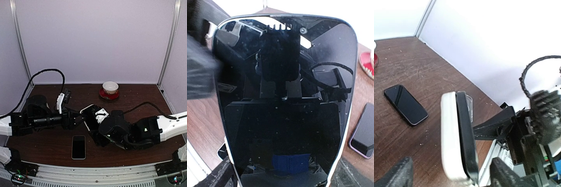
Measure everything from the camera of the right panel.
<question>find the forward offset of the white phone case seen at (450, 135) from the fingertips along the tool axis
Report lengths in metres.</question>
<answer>~0.006 metres</answer>
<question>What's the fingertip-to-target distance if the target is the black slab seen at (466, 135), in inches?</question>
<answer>~1.1 inches</answer>
